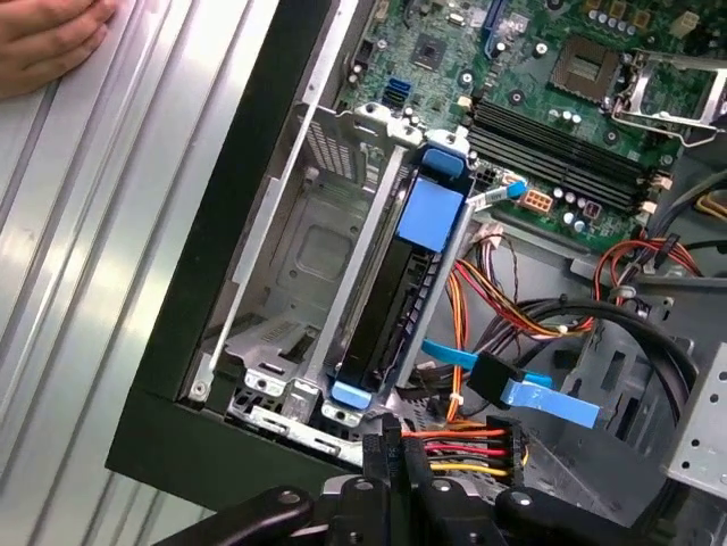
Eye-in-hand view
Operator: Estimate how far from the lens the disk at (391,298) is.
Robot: It's about 19 centimetres away.
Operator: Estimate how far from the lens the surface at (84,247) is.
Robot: It's about 35 centimetres away.
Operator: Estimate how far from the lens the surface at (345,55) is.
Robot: It's about 31 centimetres away.
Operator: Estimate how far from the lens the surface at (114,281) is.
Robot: It's about 35 centimetres away.
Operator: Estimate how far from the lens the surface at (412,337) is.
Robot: It's about 20 centimetres away.
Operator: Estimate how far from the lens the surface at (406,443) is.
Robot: It's about 14 centimetres away.
